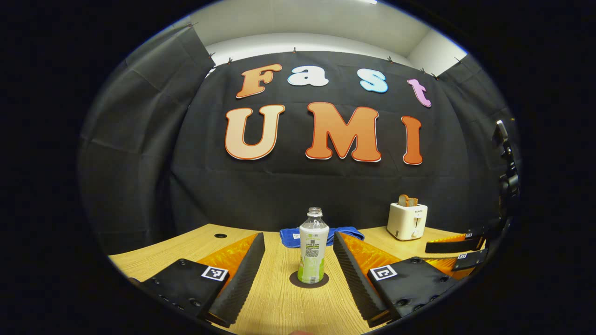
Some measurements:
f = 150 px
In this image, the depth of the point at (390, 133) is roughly 604 mm.
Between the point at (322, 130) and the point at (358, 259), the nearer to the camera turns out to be the point at (358, 259).
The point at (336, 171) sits 595 mm from the camera.
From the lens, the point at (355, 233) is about 496 mm away.
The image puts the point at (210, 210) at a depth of 591 mm.
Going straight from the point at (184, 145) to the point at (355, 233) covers 924 mm.
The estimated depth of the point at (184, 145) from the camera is 601 mm.
